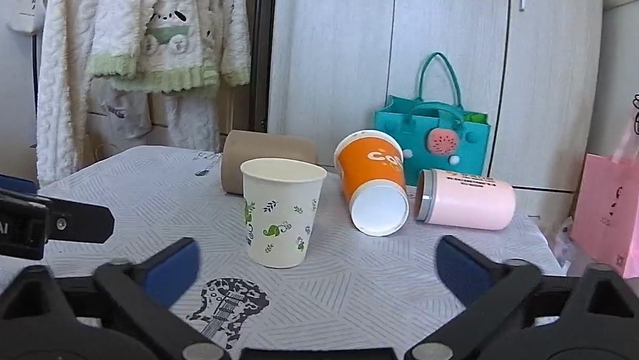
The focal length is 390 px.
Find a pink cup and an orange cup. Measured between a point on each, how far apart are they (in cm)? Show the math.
Pink cup: pixel (449, 198), depth ~ 39.5 cm
Orange cup: pixel (368, 158), depth ~ 42.4 cm
Difference across the image ~ 9.5 cm
Depth difference = 42.4 - 39.5 = 2.9 cm
Distance = sqrt(difference across the image**2 + depth difference**2) = sqrt(9.5**2 + 2.9**2) = 9.9 cm
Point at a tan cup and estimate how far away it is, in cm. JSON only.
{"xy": [243, 146], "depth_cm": 42.6}
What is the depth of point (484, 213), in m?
0.394
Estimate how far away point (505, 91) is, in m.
1.052
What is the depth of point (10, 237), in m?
0.103
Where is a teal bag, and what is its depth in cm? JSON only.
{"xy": [446, 136], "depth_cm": 89.4}
